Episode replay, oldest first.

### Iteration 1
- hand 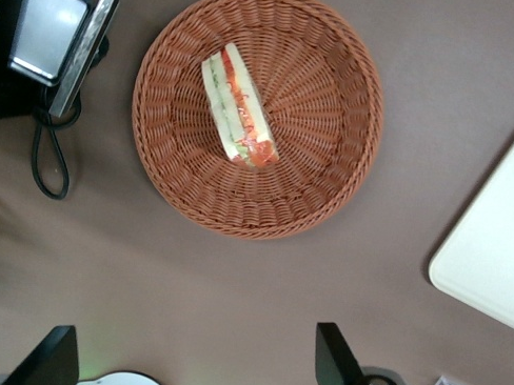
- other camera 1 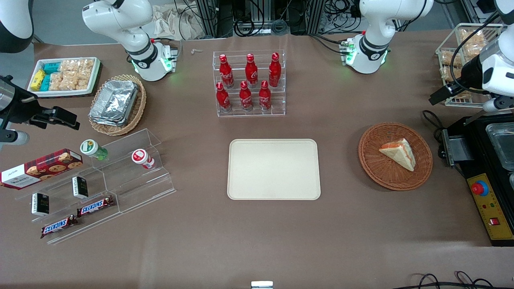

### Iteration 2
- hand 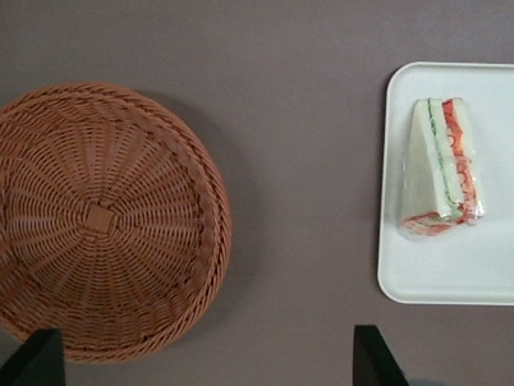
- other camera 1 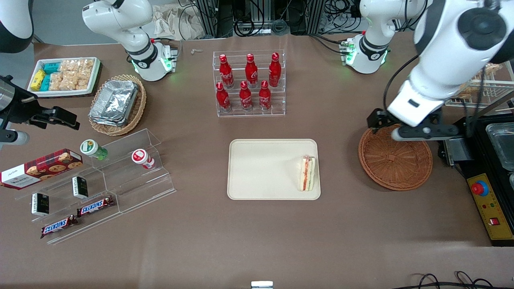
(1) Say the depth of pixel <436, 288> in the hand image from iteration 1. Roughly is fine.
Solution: 23 in
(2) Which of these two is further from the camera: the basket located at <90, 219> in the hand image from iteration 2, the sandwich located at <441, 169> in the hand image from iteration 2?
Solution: the basket
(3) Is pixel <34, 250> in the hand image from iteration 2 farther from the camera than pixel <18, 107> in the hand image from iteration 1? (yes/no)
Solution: yes
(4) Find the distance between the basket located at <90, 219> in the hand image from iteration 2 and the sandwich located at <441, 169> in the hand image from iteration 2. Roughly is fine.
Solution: 15 in
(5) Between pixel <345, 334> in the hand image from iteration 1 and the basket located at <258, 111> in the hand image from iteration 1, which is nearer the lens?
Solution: the basket located at <258, 111> in the hand image from iteration 1
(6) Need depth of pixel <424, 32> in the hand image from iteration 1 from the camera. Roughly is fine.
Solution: 20 in
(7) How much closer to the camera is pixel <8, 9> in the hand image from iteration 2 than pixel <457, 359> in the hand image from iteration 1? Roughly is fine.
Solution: 3 in
